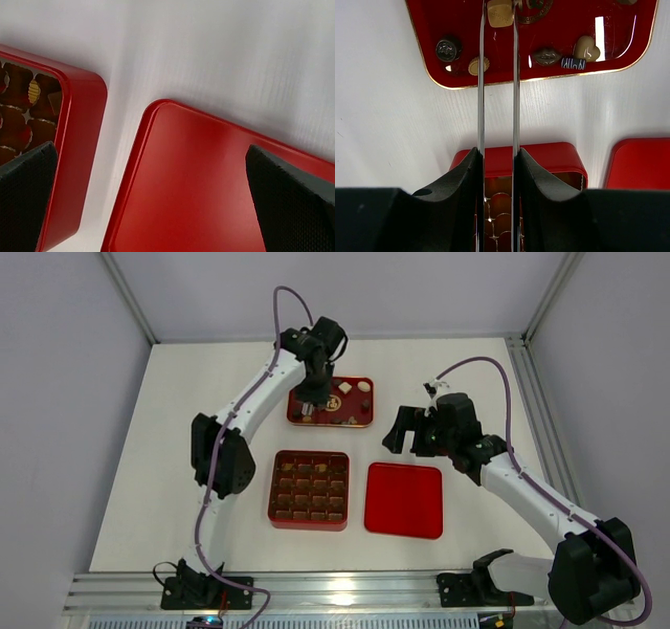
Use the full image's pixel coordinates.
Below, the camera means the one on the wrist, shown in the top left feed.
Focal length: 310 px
> How much is the distance from the flat red lid at pixel <219, 194> to the spot at pixel <79, 139>?
5.2 inches
> Judging from the image, how far is the spot at pixel <113, 54> from the spot at pixel <115, 92>?
1.5 inches
> So how far away from us is the flat red lid at pixel <219, 194> in this picture?
10.6 inches
> Give the depth of the spot at pixel <113, 54> relative to the camera.
11.7 inches
> depth from camera for the spot at pixel <109, 27>
11.7 inches
> Depth reading at the spot at pixel <247, 105>?
10.0 inches
> Answer this for the image: the spot at pixel <115, 92> closer to the camera than the spot at pixel <234, 10>?
no
> Please tell me the depth of the spot at pixel <227, 246> as seen from the camera.
10.6 inches
